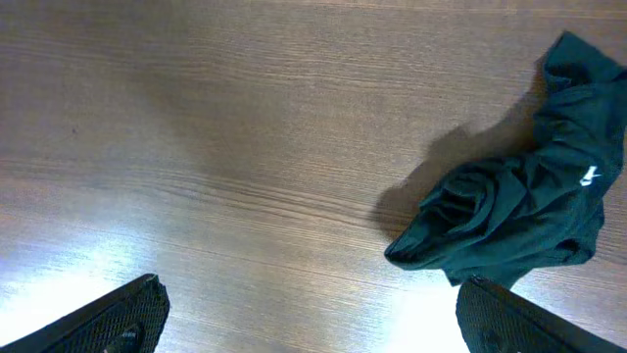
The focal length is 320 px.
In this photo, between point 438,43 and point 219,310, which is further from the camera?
point 219,310

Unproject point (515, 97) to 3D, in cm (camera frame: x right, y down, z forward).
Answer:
(24.4, -9.3, 37.5)

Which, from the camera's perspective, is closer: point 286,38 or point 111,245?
point 286,38

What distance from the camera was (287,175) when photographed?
16.45 inches

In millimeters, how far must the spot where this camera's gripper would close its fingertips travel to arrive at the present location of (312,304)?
352

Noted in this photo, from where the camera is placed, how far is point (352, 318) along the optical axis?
413 millimetres

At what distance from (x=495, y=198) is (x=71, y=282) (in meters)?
0.582

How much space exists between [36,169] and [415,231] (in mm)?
547

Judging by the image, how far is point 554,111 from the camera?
342 millimetres

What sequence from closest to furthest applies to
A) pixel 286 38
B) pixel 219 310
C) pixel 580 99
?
pixel 580 99 < pixel 286 38 < pixel 219 310

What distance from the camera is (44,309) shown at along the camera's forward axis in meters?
0.481

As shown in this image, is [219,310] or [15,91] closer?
[219,310]

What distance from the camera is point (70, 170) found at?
0.465 meters

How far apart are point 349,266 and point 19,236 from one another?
50.2 centimetres

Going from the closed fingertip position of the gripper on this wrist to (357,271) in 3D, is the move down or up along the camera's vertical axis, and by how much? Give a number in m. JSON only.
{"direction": "down", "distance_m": 0.088}

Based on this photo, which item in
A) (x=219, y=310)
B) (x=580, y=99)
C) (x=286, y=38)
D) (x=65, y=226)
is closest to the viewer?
(x=580, y=99)

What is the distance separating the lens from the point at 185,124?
43.6 cm

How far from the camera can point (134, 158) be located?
0.449m

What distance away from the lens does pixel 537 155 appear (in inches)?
12.94

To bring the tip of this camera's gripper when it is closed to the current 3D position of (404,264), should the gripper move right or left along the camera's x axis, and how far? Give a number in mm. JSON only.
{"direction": "right", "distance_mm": 102}

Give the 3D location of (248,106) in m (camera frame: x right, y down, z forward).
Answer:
(-0.083, -0.092, 0.422)

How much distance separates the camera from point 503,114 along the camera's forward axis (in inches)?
14.86

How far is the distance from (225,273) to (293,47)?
31.5cm

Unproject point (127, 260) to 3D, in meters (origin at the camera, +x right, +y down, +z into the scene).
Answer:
(-0.265, 0.123, 0.457)

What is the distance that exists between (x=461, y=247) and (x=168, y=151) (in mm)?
387

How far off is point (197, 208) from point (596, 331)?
51.5 cm

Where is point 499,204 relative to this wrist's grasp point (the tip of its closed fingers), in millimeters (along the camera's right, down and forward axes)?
(188, -6, 220)
